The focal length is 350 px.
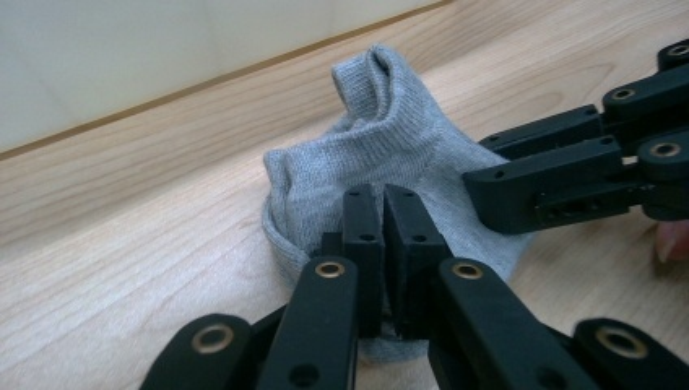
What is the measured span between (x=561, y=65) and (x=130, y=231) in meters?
0.21

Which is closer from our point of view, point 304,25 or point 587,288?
point 587,288

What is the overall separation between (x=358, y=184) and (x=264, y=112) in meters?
0.08

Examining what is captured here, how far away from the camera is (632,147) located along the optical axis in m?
0.10

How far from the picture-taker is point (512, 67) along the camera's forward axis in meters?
0.18

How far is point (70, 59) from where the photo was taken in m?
0.11

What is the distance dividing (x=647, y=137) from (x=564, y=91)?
0.08 metres

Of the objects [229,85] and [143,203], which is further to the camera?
[229,85]

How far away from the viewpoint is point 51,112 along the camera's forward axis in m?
0.12

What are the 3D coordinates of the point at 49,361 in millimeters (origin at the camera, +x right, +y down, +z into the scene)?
(-78, 44, 93)

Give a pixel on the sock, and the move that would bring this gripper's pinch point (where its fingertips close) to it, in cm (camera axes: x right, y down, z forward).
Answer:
(382, 137), offset (0.0, -2.2, -2.2)

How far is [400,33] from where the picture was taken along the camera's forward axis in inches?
7.46

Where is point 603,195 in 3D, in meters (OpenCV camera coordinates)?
(0.067, 0.000, 0.090)

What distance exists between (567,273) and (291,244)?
3.81 inches

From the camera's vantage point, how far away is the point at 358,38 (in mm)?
183

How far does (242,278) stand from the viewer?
0.11m

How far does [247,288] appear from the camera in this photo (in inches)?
4.27

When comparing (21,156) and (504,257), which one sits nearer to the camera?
(504,257)
